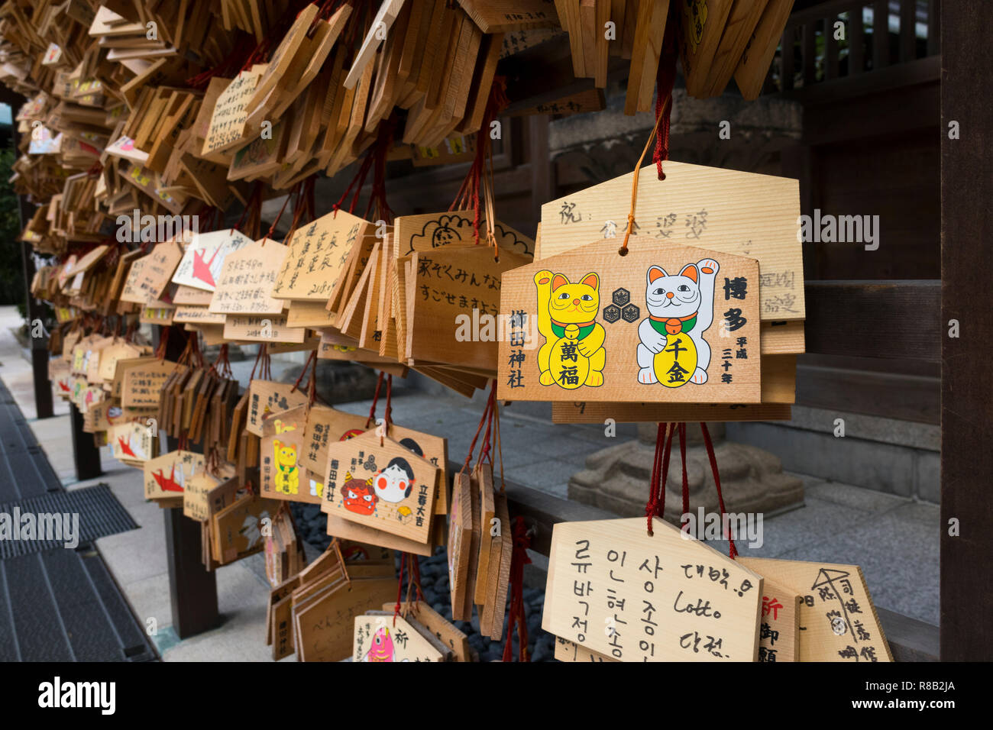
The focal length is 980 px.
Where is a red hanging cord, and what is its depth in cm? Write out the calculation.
Pixel: (482, 154)
Edge pixels: (476, 241), (502, 76)
Size in pixels = sqrt((502 - 476)^2 + (241 - 76)^2) = 167 px
True size ≈ 11.3 cm
Depth = focal length * true size / size in pixels = 980 * 11.3 / 167 = 66.3 cm
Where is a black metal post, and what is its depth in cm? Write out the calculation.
Pixel: (188, 550)
Edge pixels: (173, 327), (194, 634)
Size in pixels = sqrt((194 - 173)^2 + (634 - 327)^2) = 308 px
True size ≈ 44.7 cm
Depth = focal length * true size / size in pixels = 980 * 44.7 / 308 = 142.2 cm
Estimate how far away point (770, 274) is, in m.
0.486
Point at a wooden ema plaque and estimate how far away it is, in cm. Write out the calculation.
Pixel: (631, 327)
Edge pixels: (499, 337), (758, 324)
Size in pixels = sqrt((758 - 499)^2 + (337 - 324)^2) = 259 px
True size ≈ 13.1 cm
Depth = focal length * true size / size in pixels = 980 * 13.1 / 259 = 49.6 cm
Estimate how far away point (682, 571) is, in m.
0.536
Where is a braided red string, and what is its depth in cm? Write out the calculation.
Pixel: (517, 593)
Edge pixels: (517, 660), (519, 515)
Size in pixels = sqrt((519 - 517)^2 + (660 - 515)^2) = 145 px
True size ≈ 10.5 cm
Depth = focal length * true size / size in pixels = 980 * 10.5 / 145 = 71.0 cm
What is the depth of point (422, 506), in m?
0.720
